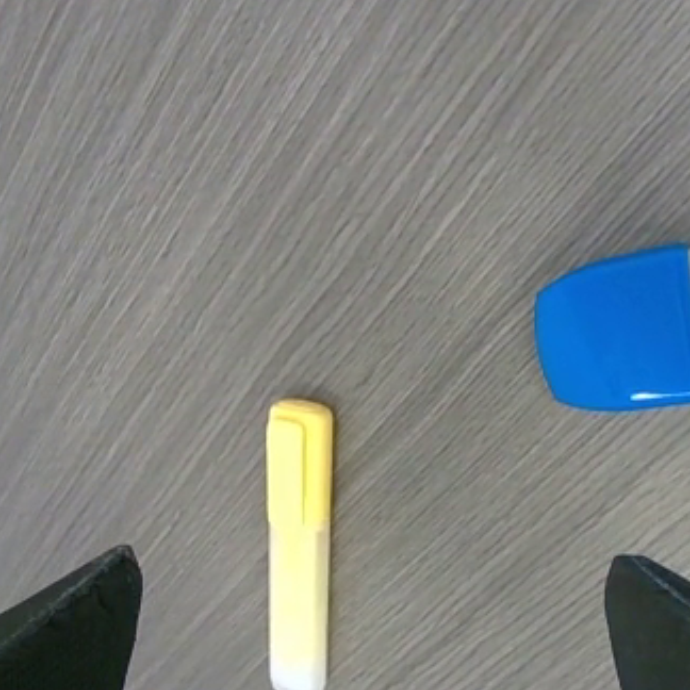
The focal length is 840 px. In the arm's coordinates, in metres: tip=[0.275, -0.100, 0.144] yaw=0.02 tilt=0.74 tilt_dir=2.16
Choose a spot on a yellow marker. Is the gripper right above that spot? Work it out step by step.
Yellow marker: pixel (301, 422)
Where the gripper would land: (568, 416)
Gap right in the picture ~ -0.089 m
Gap up in the picture ~ -0.008 m
Picture right, in the arm's axes = (cos(yaw), sin(yaw)) = (cos(0.02), sin(0.02)) = (1.000, 0.020)
Picture up, in the arm's axes = (-sin(yaw), cos(yaw)) = (-0.020, 1.000)
Move = gap right * picture right + gap up * picture up = -0.089 * (1.000, 0.020) + (-0.008) * (-0.020, 1.000) = (-0.089, -0.010) m
Target = tip + move = (0.275, -0.100) + (-0.089, -0.010) = (0.186, -0.110) m
Distance to move = sqrt((-0.089)**2 + (-0.010)**2) = 0.090 m
Lined up (within 0.02 m)? 0.090 >= 0.02, so no
